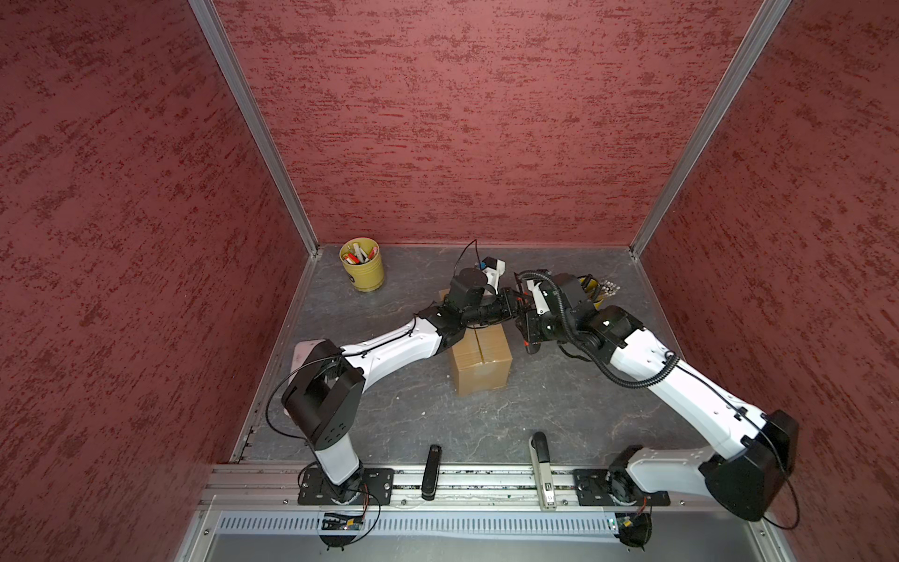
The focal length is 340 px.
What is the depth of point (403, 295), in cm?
110.5
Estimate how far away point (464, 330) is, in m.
0.664
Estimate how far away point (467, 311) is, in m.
0.665
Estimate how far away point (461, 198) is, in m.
1.098
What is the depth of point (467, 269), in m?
0.669
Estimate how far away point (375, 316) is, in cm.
104.8
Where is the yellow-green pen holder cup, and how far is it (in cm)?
(366, 274), 100.2 cm
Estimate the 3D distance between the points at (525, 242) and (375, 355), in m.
0.870
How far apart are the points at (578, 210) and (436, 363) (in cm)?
68.7
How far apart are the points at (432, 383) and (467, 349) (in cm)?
18.7
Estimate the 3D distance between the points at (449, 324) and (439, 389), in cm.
33.8
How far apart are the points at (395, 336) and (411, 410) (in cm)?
39.1
